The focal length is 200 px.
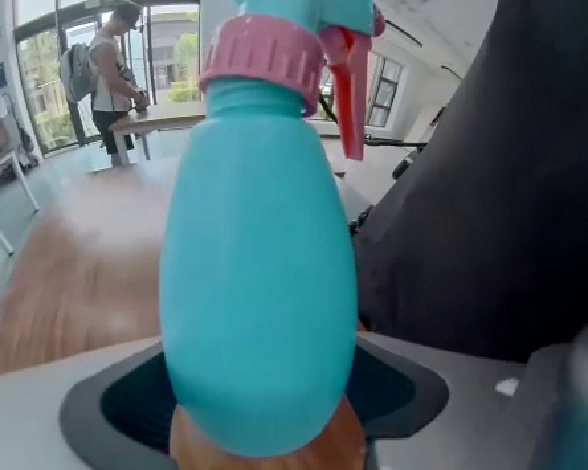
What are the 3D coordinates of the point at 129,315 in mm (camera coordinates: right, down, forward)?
(-216, 109, 201)

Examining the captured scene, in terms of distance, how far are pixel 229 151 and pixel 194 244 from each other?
0.115 ft

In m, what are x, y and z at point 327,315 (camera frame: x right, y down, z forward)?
(0.013, 0.030, 0.072)

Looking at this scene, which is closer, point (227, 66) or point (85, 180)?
point (227, 66)

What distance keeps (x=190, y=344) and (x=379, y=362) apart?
0.268ft

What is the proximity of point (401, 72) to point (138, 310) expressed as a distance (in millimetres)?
5729

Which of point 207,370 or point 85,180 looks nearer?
point 207,370

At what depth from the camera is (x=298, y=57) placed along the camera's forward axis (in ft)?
0.211

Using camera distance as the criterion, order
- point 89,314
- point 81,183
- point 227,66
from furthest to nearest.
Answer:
point 81,183 → point 89,314 → point 227,66

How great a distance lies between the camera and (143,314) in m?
0.209

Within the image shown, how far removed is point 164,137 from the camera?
2705 mm

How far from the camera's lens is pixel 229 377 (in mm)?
61

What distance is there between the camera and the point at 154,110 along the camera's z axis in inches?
46.08

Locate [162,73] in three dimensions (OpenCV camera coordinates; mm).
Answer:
(-2186, -2883, 2472)

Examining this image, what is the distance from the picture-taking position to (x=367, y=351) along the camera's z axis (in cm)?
8.9

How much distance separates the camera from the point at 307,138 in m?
0.076

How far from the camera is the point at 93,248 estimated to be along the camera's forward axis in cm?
25.5

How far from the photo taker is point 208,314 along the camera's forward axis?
0.062m

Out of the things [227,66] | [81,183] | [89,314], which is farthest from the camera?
[81,183]

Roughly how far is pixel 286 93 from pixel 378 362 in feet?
0.400

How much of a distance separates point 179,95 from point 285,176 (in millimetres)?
4330

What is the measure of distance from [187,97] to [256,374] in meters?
4.383

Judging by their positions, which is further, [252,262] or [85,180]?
[85,180]
